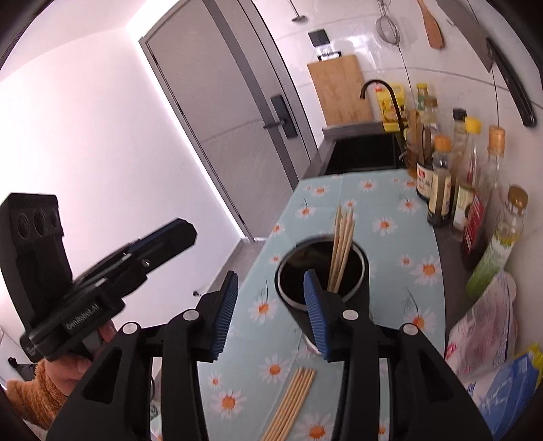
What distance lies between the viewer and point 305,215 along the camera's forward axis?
57.5cm

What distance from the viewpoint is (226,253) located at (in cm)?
187.6

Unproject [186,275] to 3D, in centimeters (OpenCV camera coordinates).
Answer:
(-64.5, 39.5, 150.7)

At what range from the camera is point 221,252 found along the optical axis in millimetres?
1824

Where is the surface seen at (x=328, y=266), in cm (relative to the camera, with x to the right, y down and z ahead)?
(7.8, 5.5, 26.8)

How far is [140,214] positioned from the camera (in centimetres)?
119.8

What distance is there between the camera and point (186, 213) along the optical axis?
1520 mm

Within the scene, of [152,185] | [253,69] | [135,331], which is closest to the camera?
[135,331]

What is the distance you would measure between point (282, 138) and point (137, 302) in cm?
143.6

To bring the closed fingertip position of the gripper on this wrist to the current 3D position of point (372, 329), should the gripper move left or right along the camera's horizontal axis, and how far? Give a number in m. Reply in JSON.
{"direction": "right", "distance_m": 0.039}

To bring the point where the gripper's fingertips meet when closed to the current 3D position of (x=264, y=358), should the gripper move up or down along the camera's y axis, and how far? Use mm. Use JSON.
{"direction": "down", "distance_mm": 193}

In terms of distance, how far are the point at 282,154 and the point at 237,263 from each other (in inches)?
42.92

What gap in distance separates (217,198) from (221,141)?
0.547m

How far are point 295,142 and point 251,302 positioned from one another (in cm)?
103.0

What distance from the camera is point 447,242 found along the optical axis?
0.313 metres

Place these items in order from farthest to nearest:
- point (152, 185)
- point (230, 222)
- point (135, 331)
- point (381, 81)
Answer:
point (230, 222) → point (152, 185) → point (381, 81) → point (135, 331)

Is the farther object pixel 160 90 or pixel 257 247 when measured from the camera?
pixel 257 247

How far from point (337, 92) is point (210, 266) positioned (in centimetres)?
157.8

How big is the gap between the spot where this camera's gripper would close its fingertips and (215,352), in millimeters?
66

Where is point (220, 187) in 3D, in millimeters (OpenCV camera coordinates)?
(-412, -315, 1701)

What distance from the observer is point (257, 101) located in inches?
42.59

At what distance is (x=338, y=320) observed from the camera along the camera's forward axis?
7.8 centimetres

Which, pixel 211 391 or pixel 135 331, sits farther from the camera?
pixel 211 391

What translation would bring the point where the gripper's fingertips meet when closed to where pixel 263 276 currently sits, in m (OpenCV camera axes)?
(-0.014, 0.080, 0.333)

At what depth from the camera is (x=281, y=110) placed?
3.460ft

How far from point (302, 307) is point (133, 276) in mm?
153

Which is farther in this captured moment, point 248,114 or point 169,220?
point 169,220
